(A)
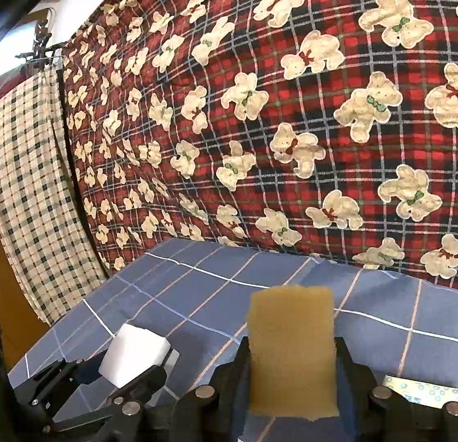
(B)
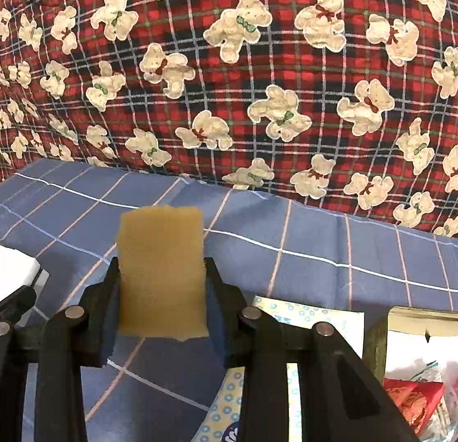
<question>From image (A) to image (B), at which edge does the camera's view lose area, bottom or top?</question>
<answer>Top</answer>
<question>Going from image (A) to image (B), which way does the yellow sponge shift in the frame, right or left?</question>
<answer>Left</answer>
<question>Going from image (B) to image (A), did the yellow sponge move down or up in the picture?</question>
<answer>Down</answer>
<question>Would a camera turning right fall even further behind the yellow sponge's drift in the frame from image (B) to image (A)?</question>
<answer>No</answer>
